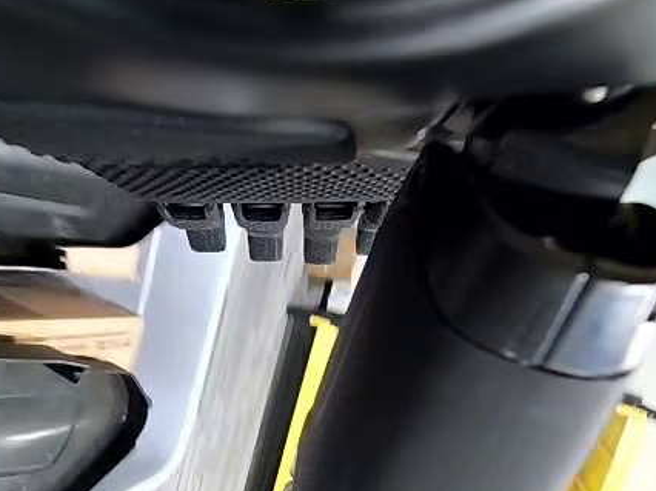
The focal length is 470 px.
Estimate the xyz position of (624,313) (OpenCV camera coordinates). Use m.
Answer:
(0.034, 0.008, 0.056)

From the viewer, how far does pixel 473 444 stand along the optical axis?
6.2 centimetres

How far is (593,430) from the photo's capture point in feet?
0.209

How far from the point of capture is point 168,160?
0.077 meters

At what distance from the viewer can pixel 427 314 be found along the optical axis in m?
0.060

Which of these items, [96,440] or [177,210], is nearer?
[177,210]

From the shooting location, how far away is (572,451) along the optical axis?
0.208ft

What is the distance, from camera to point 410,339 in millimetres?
62

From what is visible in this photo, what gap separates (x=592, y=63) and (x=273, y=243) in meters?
0.129

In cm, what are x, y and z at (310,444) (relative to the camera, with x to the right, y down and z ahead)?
(-0.3, 3.5, 7.9)

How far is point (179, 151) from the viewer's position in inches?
2.58

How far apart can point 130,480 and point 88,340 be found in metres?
0.156

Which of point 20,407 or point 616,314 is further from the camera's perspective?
point 20,407

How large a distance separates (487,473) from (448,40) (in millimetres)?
54

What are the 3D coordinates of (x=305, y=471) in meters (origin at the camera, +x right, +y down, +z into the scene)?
(-0.004, 0.041, 0.080)

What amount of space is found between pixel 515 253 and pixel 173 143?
4.5 cm

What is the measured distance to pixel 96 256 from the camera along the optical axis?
41.0cm

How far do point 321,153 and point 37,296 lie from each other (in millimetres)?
371

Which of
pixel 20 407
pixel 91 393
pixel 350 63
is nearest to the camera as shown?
pixel 350 63

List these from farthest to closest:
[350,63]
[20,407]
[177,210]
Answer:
[20,407] > [177,210] > [350,63]

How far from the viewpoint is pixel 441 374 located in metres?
0.061

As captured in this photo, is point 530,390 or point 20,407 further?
point 20,407

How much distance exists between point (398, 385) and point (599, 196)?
34 millimetres
